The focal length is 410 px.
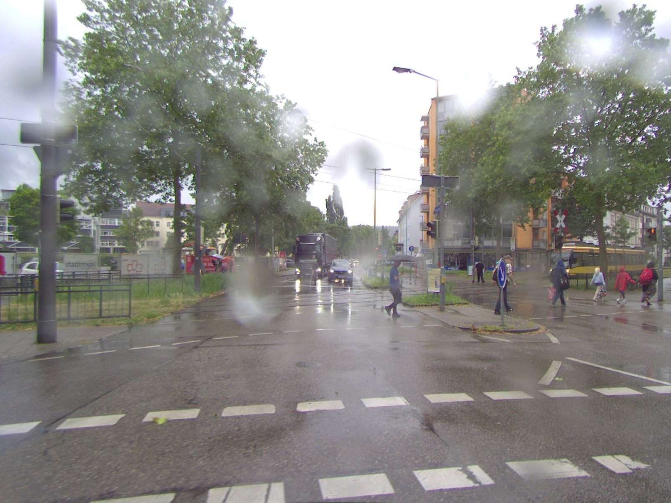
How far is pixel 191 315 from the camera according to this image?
19.2 m

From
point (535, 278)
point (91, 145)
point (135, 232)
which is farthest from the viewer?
point (135, 232)

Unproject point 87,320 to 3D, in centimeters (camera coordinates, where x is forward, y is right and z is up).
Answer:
(1079, -640, -172)

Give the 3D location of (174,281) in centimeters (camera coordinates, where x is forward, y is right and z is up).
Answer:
(2142, -826, -147)

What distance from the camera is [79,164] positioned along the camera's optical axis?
22.0 m

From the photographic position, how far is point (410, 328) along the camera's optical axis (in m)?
43.1

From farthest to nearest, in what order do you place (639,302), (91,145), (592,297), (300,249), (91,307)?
(300,249) > (91,145) > (592,297) > (639,302) > (91,307)

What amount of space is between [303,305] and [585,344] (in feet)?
29.6

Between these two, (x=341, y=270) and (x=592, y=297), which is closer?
(x=592, y=297)

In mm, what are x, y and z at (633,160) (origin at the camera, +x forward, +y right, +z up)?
(20681, 15170, 4449)

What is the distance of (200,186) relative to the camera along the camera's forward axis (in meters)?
23.0

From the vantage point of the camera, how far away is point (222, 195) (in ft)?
109

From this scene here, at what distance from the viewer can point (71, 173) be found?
23.3m

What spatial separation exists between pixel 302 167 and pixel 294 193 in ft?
7.39

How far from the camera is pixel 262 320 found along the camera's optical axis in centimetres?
1036

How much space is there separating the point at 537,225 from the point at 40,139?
2386 inches

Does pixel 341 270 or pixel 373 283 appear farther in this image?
pixel 341 270

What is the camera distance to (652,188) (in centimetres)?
2274

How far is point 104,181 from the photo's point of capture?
1020 inches

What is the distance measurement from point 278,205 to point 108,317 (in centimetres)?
2538

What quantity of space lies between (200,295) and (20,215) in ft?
124

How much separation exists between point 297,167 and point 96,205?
17305 millimetres

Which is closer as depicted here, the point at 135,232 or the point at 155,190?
the point at 155,190
